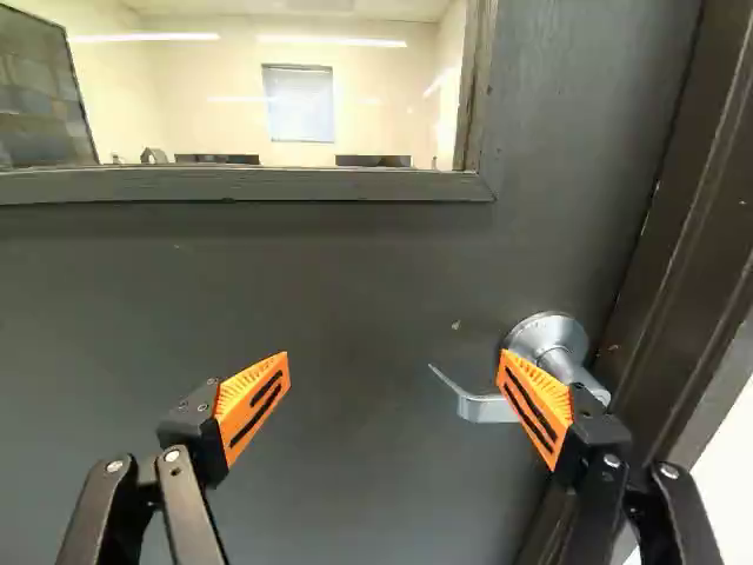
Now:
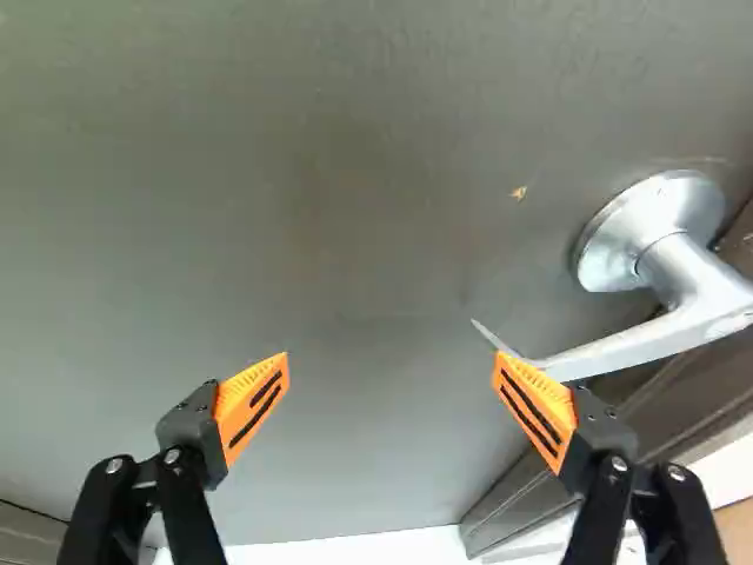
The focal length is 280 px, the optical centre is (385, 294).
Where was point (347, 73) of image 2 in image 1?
[361, 270]
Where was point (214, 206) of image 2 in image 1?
[279, 330]
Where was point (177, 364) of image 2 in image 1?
hidden
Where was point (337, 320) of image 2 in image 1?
[344, 405]
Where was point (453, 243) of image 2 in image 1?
[423, 351]
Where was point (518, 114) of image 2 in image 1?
[450, 285]
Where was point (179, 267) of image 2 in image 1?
hidden
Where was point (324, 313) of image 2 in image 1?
[336, 400]
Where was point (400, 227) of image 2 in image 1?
[389, 342]
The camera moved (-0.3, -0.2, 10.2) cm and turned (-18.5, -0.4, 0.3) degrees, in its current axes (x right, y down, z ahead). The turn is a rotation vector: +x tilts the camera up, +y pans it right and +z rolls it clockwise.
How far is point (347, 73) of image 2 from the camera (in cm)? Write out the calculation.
In image 1: (361, 270)
Lens distortion: small
Without the rotation = (361, 270) rotated by (18.5, 0.4, -0.3) degrees = (361, 173)
Shift in y = 173 − 73 = 100 px
Pixels from centre = 173 − 294 = -121 px
Depth = (focal length × move down − pixels from centre × move ahead) / shift = (280 × (-0.2) − (-121) × 10.2) / 100 = (-56 − (-1234.2)) / 100 = 1178.2 / 100 = 11.8 cm
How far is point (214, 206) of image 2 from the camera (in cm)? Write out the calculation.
In image 1: (279, 330)
Lens distortion: small
Without the rotation = (279, 330) rotated by (18.5, 0.4, -0.3) degrees = (280, 239)
Shift in x = 280 − 214 = 66 px
Pixels from centre = 280 − 385 = -105 px
Depth = (focal length × move right − pixels from centre × move ahead) / shift = (280 × (-0.3) − (-105) × 10.2) / 66 = (-84 − (-1071)) / 66 = 987 / 66 = 15.0 cm
